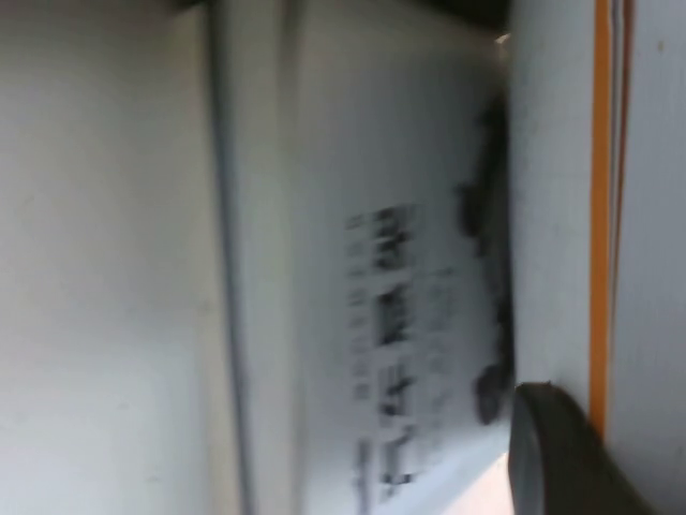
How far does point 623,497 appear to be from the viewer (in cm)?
7.6

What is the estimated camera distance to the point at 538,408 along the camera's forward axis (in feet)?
0.326

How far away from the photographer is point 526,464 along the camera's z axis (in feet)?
0.331

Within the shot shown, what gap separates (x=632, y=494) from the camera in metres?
0.076

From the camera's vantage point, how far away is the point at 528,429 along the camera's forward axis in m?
0.099

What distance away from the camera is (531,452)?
0.096 metres

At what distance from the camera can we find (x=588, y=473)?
81 mm

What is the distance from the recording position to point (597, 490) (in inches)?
3.03

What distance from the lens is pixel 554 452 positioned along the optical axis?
0.283 feet
